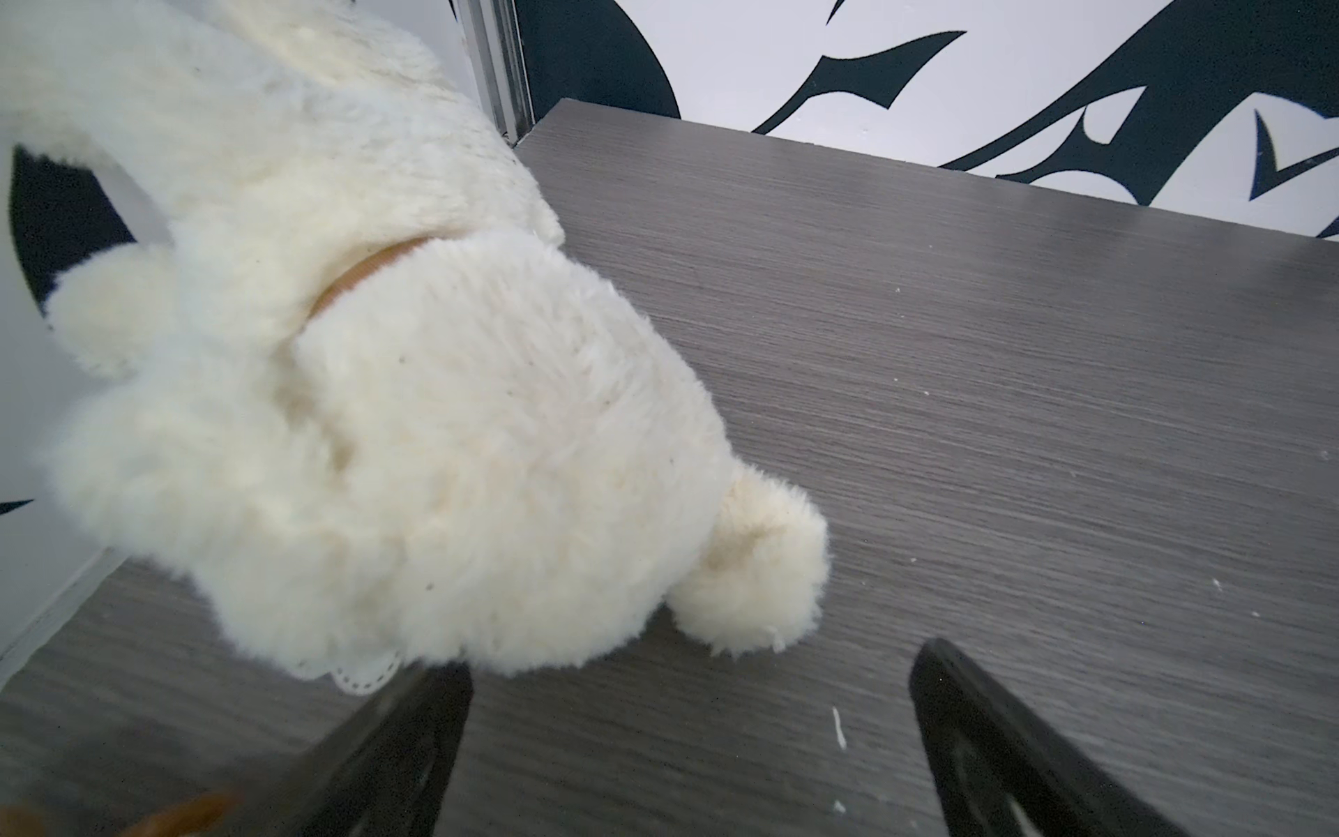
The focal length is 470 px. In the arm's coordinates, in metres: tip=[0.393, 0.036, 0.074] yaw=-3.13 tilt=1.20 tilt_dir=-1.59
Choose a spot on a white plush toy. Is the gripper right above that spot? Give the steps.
White plush toy: pixel (397, 434)
Going straight down, the gripper lands at: (664, 729)
Gap right in the image ≈ -0.053 m
Gap up in the image ≈ 0.027 m
Image right, in the arm's axes = (cos(yaw), sin(yaw)) = (cos(-3.13), sin(-3.13)) = (-1.000, -0.012)
Image up, in the arm's axes = (-sin(yaw), cos(yaw)) = (0.012, -1.000)
Move = gap right * image right + gap up * image up = -0.053 * (-1.000, -0.012) + 0.027 * (0.012, -1.000) = (0.053, -0.026) m
Goal = tip + move = (0.393, 0.036) + (0.053, -0.026) = (0.446, 0.010) m
Length of the move = sqrt(0.053^2 + (-0.026)^2) = 0.059 m
Lined up (within 0.02 m)? 0.059 >= 0.02, so no
